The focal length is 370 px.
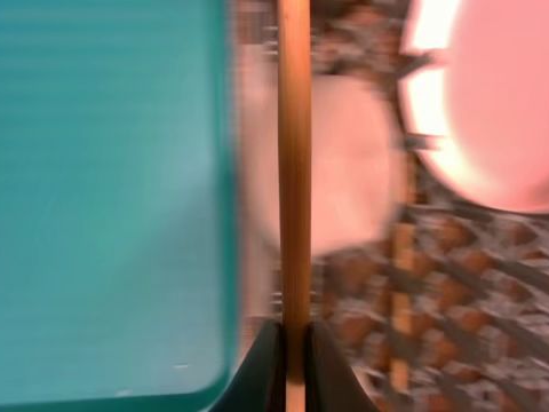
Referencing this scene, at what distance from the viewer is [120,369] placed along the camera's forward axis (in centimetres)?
33.2

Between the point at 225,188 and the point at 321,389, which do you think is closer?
the point at 321,389

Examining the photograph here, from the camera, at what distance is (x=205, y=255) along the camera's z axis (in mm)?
320

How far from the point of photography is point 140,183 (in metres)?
0.31

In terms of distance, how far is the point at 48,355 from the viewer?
330 millimetres

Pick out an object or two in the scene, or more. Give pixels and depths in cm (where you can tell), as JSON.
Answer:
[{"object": "thin wooden chopstick", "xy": [293, 173], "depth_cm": 8.3}, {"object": "pale bowl", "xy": [539, 103]}]

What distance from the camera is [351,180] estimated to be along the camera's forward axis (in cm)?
30.3

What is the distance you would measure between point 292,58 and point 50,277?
0.32 metres

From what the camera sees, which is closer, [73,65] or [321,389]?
[321,389]

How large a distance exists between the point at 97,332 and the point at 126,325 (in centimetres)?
2.5

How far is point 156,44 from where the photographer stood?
0.979 feet

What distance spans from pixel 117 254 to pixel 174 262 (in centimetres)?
4.8

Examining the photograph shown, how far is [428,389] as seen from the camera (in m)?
0.33

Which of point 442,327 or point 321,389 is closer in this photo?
point 321,389

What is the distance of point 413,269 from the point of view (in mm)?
317

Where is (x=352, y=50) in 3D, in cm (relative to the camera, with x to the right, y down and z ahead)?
(6.3, -12.4, 29.4)

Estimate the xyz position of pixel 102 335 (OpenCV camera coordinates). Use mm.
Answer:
(-148, 112, 328)

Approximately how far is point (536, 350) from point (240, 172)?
1.017ft
